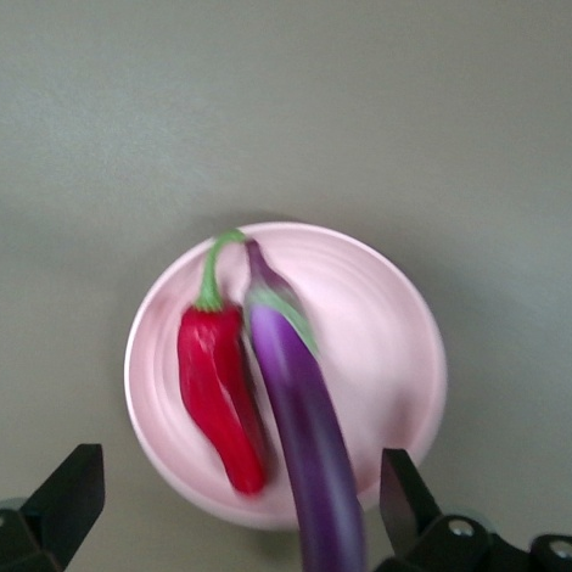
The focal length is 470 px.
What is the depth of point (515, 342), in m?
0.316
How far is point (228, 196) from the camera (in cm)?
30.0
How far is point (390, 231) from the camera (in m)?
0.303
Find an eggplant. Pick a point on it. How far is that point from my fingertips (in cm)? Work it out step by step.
Where the fingertips would meet: pixel (243, 475), depth: about 16.4 cm
Eggplant: pixel (308, 426), depth: about 26.9 cm
Ahead = object depth - fingertip depth = 26.9 - 16.4 = 10.5 cm
Right of the fingertips: about 3.1 cm
Down from the fingertips: about 1.2 cm
Distance = sqrt(ahead^2 + right^2 + down^2) = sqrt(10.5^2 + 3.1^2 + 1.2^2) = 11.0 cm
